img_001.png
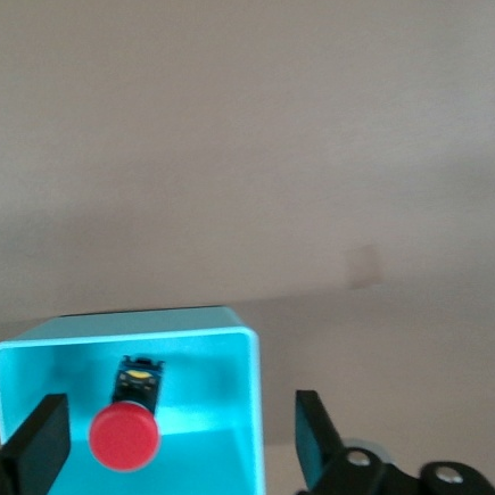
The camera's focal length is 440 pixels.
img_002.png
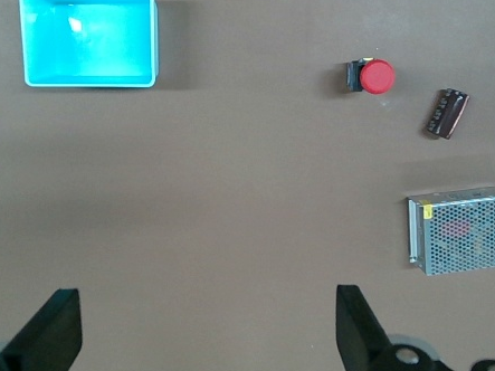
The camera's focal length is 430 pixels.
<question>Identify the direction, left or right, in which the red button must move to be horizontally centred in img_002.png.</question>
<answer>left</answer>
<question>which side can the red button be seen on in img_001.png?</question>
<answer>left</answer>
